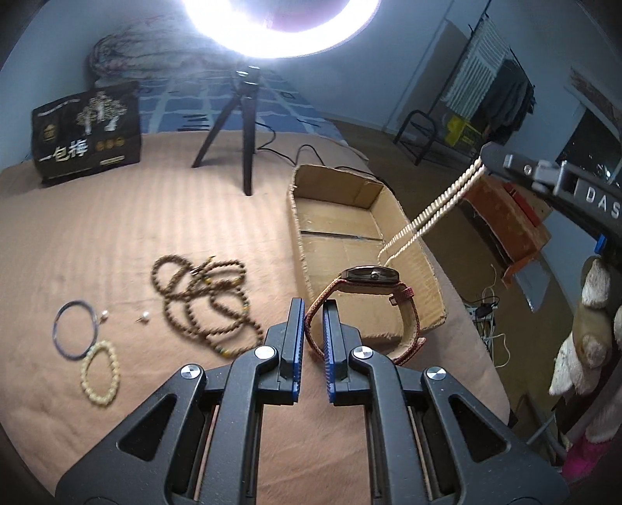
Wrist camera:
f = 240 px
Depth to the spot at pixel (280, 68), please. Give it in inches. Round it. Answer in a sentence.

From the lens, the spot at pixel (280, 68) is about 49 in away.

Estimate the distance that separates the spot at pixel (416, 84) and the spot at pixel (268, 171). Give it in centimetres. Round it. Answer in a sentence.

Between the spot at pixel (416, 84) and the spot at pixel (268, 171), the distance is 199 cm.

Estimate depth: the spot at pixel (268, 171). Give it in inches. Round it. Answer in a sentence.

The z-distance from the camera to the spot at pixel (268, 171) is 17 in.

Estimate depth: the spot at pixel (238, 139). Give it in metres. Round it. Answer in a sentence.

The camera sees the spot at pixel (238, 139) at a depth of 0.47 m.

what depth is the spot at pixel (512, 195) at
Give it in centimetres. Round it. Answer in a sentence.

The camera is separated from the spot at pixel (512, 195) by 129 cm.

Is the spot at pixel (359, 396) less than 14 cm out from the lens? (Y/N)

Y

